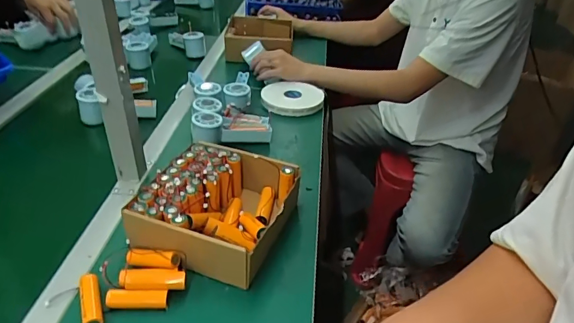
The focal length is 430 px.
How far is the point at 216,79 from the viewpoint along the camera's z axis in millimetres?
1267

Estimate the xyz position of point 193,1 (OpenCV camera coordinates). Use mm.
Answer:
(-349, -599, 1629)

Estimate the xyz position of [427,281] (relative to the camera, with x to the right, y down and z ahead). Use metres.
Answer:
(0.394, 0.337, 1.210)

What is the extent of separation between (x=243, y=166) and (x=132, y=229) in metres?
0.203

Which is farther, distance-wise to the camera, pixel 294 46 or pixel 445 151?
pixel 294 46

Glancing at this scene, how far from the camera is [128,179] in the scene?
728 millimetres

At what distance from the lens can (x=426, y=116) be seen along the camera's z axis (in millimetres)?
1178

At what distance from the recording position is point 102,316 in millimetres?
512

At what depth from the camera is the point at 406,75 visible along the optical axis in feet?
3.439

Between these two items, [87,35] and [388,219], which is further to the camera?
[388,219]

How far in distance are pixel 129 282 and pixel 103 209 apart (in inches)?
6.93

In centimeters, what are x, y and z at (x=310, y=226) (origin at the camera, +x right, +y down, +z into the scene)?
(3.7, 10.3, 68.7)

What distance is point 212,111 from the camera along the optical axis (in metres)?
0.838

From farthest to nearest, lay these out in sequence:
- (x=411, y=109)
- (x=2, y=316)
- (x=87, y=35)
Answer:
(x=411, y=109)
(x=2, y=316)
(x=87, y=35)

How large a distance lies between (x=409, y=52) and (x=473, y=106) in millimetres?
293

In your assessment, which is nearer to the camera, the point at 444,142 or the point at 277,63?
the point at 277,63

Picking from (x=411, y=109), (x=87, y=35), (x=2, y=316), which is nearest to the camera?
(x=87, y=35)

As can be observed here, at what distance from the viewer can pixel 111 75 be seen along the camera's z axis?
61.0cm

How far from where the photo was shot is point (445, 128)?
3.936 feet

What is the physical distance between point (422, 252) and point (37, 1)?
114.2 cm

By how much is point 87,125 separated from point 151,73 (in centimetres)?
30.3

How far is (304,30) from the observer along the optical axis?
4.660 feet

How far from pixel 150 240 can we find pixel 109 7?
0.308m
